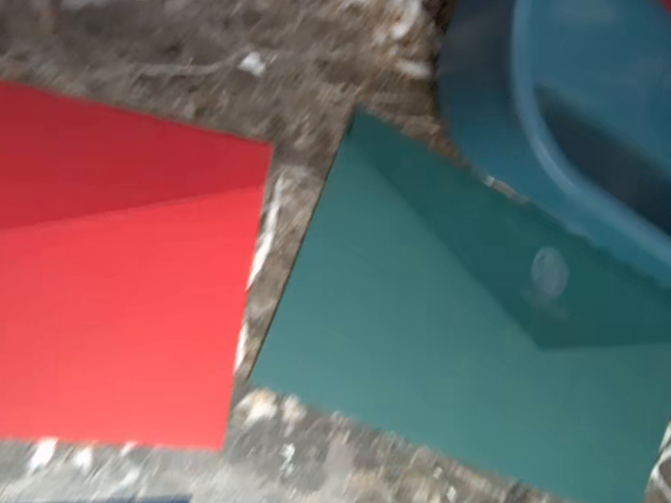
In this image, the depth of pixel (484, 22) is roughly 18.8cm.
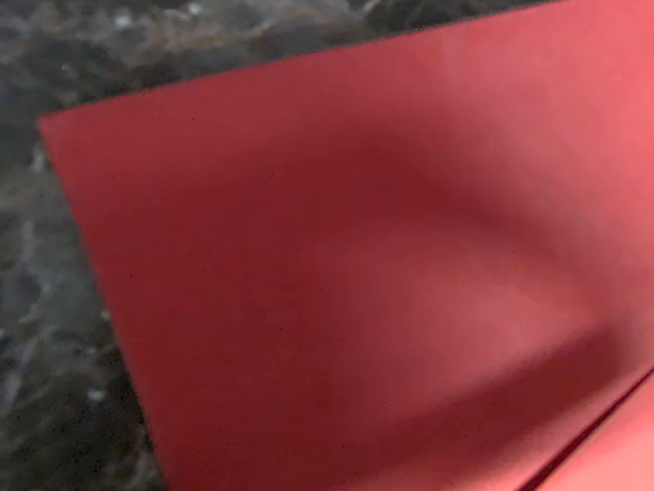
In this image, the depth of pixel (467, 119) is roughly 9.7cm.
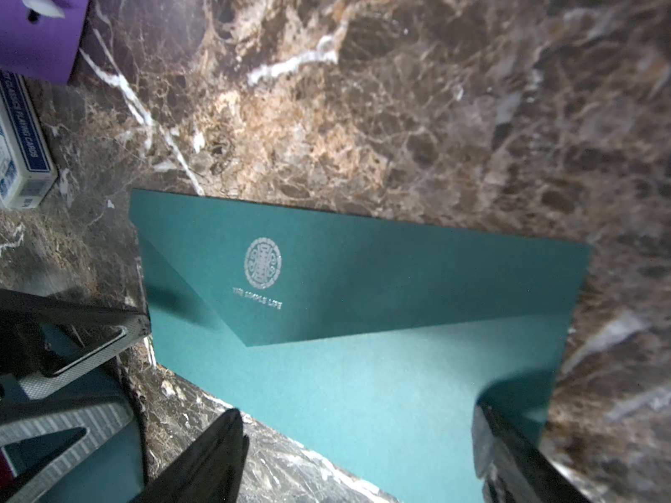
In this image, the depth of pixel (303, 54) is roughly 10.4cm.
